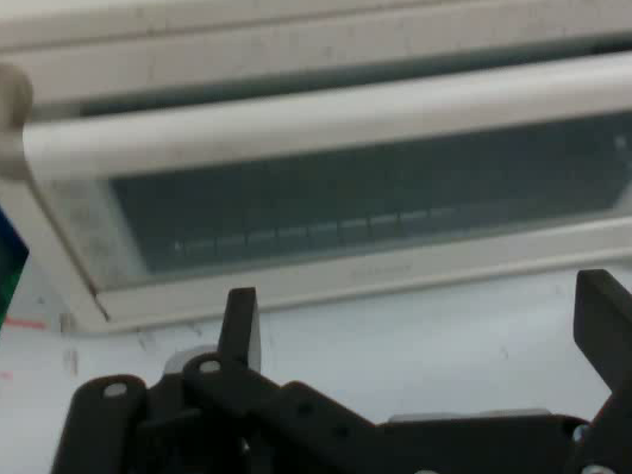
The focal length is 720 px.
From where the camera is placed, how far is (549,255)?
0.56m

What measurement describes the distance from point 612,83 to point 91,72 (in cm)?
21.9

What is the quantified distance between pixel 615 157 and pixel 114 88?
0.37 metres

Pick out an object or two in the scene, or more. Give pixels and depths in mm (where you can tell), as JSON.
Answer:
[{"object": "handle", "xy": [346, 118], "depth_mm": 298}, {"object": "dark glass", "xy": [371, 201]}]

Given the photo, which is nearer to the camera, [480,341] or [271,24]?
[271,24]

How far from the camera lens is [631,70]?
0.31m

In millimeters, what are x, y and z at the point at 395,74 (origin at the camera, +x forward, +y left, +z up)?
(326, -36, 74)

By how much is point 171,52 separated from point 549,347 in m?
0.38

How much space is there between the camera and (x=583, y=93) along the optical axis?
311 mm

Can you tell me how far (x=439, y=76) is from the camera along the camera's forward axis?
12.34 inches

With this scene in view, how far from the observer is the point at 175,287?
51.8 cm

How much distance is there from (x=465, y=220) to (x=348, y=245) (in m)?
0.09

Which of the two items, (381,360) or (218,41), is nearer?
(218,41)

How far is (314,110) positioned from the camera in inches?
11.67

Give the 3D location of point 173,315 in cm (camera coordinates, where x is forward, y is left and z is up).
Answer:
(52.7, 10.5, -5.7)

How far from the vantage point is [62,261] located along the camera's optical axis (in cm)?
44.2

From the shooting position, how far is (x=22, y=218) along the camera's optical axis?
39.8 centimetres
